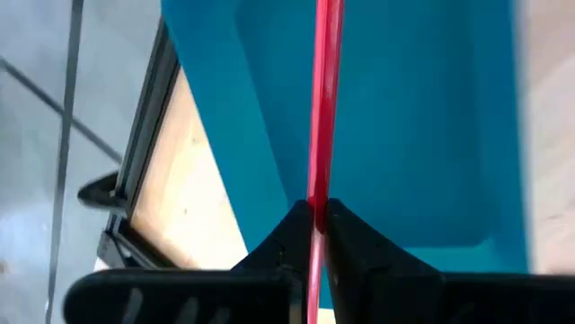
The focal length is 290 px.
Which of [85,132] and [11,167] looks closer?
[85,132]

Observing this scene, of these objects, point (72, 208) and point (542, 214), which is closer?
point (542, 214)

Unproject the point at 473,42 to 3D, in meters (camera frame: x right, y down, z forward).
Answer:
(0.115, -0.076, 0.181)

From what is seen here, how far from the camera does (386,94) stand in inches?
8.28

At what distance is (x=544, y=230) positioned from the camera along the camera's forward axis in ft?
0.663

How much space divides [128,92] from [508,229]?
5.148 feet

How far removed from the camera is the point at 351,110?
0.732 feet

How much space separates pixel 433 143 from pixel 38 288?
3.634m

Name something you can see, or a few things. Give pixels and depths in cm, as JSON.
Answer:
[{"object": "red pencil", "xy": [323, 108], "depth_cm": 8.5}]

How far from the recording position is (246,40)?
0.231m

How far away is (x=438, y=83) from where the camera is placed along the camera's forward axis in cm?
19.6

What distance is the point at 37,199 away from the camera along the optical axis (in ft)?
6.921

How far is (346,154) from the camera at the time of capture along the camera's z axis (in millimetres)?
237

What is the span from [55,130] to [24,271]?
5.970 ft

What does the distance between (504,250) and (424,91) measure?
13.5 cm

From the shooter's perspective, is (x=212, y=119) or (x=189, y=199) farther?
(x=189, y=199)

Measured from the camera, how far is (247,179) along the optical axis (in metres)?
0.225

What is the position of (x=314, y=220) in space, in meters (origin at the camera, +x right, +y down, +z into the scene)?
(0.008, 0.018, 0.097)
